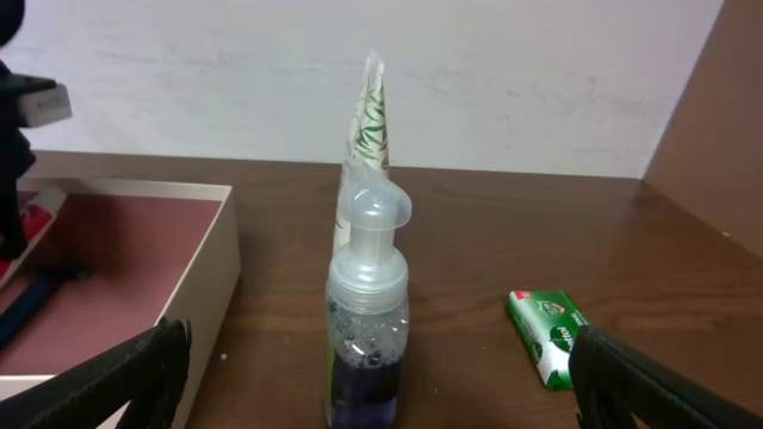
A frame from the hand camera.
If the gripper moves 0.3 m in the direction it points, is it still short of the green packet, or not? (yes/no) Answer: No.
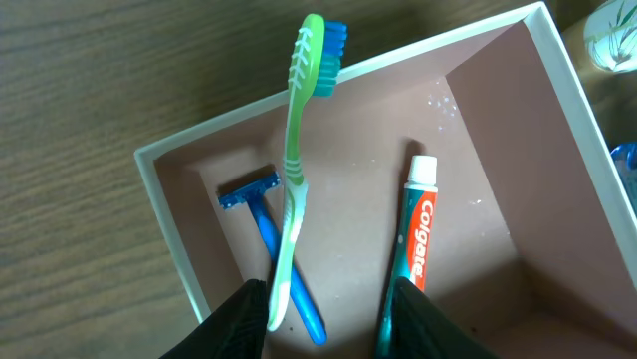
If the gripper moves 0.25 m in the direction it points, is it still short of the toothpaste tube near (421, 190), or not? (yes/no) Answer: No.
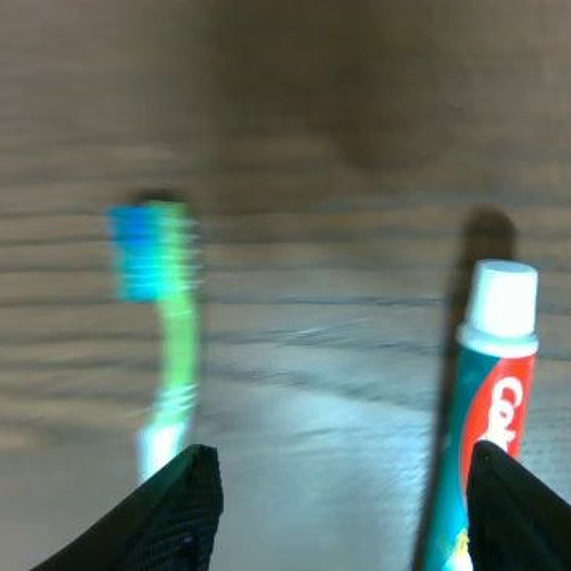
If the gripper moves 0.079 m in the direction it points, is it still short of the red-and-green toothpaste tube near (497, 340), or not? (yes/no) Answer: No.
